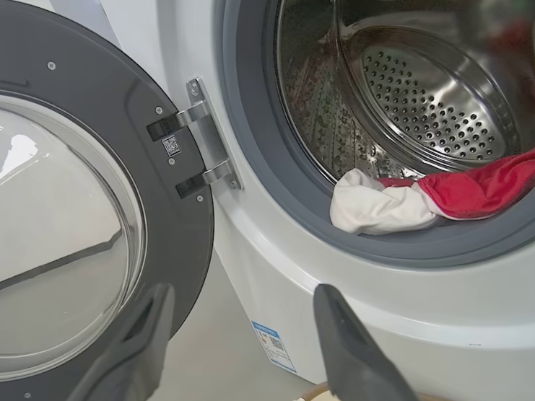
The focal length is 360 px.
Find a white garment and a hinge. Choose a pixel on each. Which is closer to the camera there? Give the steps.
White garment: at (375, 209), depth ≈ 35.4 cm
Hinge: at (195, 117), depth ≈ 39.9 cm
Comparison: 35.4 < 39.9
Closer: white garment
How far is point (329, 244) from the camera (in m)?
0.391
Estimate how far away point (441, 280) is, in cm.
31.3
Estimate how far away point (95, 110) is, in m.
0.352
